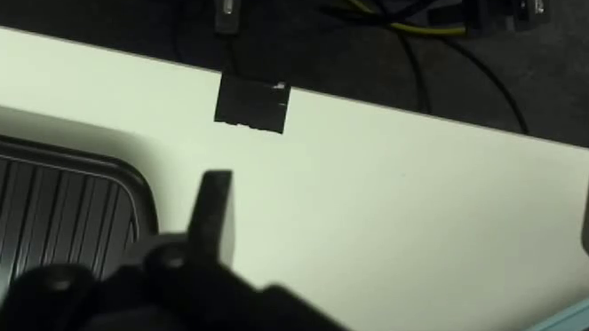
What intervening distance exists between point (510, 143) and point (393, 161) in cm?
8.6

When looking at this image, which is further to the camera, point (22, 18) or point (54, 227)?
point (22, 18)

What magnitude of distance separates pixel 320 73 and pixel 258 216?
787 millimetres

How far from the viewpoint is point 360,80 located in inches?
48.44

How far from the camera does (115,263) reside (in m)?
0.464

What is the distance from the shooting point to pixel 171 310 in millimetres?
108

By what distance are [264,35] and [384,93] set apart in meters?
0.254

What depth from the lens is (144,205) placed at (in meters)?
0.432

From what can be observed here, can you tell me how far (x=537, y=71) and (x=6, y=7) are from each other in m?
0.995

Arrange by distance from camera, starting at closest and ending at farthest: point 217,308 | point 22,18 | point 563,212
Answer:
1. point 217,308
2. point 563,212
3. point 22,18

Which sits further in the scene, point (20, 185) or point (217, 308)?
point (20, 185)

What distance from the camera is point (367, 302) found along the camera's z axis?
48.5 cm

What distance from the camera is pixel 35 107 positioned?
0.441m

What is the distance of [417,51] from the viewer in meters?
1.230

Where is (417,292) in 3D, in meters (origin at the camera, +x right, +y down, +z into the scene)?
(0.089, 0.092, 0.486)

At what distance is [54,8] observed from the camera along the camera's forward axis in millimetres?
1147

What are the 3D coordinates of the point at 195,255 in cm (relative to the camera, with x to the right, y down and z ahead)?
(-1.8, 1.6, 11.9)

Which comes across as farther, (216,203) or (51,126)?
(51,126)

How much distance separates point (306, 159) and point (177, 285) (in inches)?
13.93

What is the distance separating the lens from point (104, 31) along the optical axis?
45.77 inches

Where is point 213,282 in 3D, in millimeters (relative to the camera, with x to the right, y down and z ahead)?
(-13, 19, 110)

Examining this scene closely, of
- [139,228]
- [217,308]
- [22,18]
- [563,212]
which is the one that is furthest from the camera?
[22,18]

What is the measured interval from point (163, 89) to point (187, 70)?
2.1 cm
